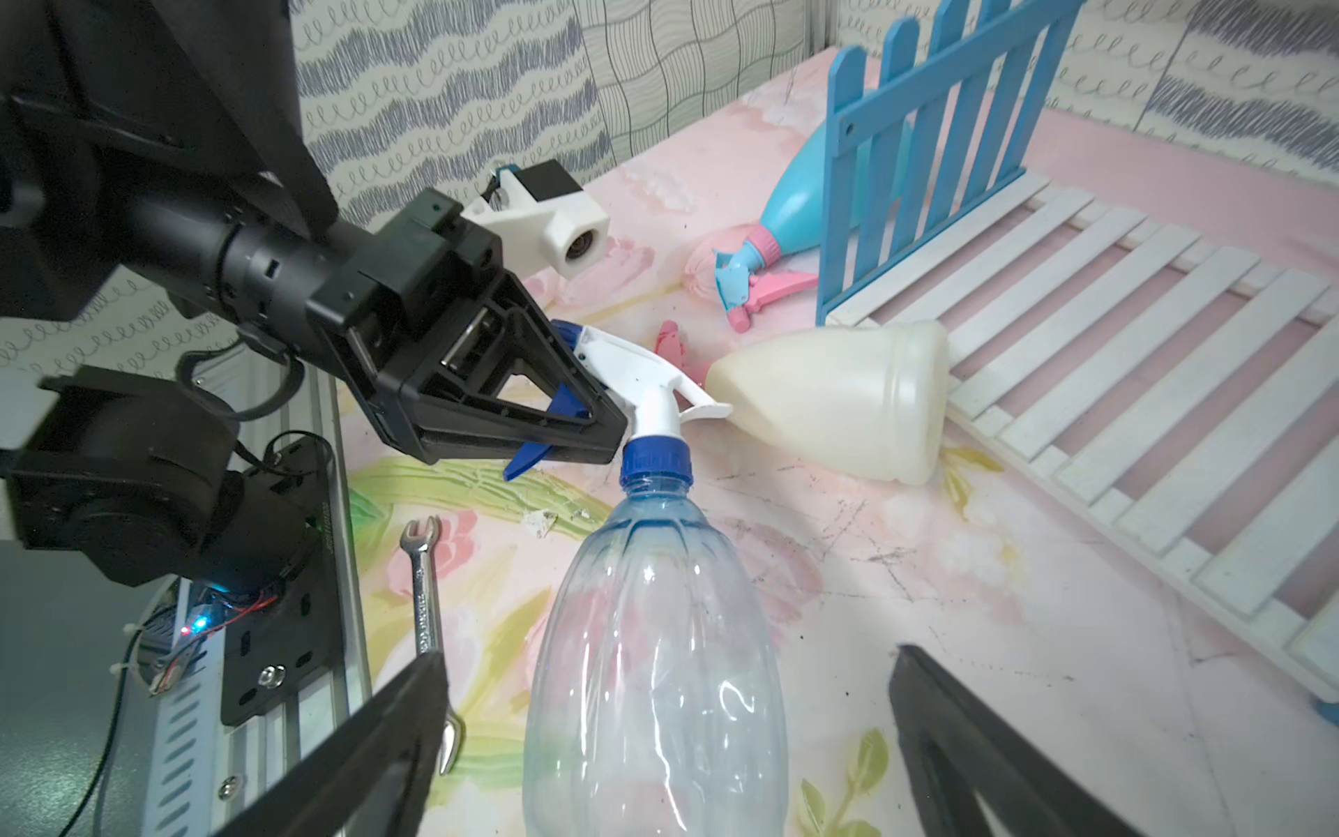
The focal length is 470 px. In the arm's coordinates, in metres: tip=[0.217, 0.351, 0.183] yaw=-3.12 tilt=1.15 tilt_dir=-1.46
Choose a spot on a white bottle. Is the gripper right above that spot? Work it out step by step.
White bottle: pixel (839, 393)
Going straight down, the gripper lands at: (697, 714)
Error right in the picture: about 0.071 m
Error up in the picture: about 0.135 m
Picture right, in the arm's axes = (cos(yaw), sin(yaw)) = (cos(-3.12), sin(-3.12)) = (-1.000, -0.022)
Picture up, in the arm's axes = (-sin(yaw), cos(yaw)) = (0.022, -1.000)
Move = error right * picture right + error up * picture up = 0.071 * (-1.000, -0.022) + 0.135 * (0.022, -1.000) = (-0.068, -0.137) m
New position = tip + move = (0.217, 0.351) + (-0.068, -0.137) = (0.149, 0.214) m
Length of the move = sqrt((-0.068)^2 + (-0.137)^2) = 0.153 m
Lined up (within 0.02 m)? 0.153 >= 0.02, so no
